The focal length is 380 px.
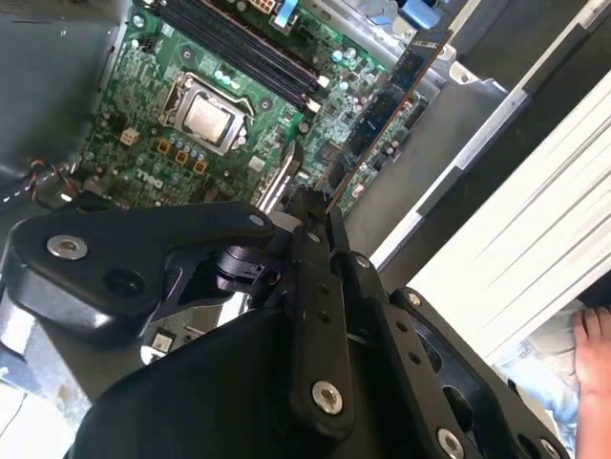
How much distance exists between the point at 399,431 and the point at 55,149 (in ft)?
1.19

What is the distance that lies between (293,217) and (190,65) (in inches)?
9.42

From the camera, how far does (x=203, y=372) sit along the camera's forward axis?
6.4 centimetres

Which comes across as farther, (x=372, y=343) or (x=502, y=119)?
(x=502, y=119)

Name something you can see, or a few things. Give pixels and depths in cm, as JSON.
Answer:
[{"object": "ram", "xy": [388, 105], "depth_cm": 14.7}, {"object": "green motherboard", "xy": [143, 124], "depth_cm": 34.4}]

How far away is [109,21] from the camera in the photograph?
11.98 inches

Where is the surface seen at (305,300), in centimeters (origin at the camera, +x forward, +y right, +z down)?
(8.3, 0.0, 1.6)

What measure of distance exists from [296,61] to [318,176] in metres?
0.10

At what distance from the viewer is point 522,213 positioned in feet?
1.29

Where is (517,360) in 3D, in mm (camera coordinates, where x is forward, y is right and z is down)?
(781, 446, 274)

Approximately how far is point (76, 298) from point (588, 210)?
0.47 meters

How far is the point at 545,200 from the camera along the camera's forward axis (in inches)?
15.23

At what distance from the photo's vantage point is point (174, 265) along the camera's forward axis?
0.285 feet

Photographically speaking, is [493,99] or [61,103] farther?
[61,103]

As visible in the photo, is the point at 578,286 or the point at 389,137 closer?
the point at 389,137

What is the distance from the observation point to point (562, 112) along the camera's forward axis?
175mm

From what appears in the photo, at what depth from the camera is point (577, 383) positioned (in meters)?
0.78

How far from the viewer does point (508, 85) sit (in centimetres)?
18.5
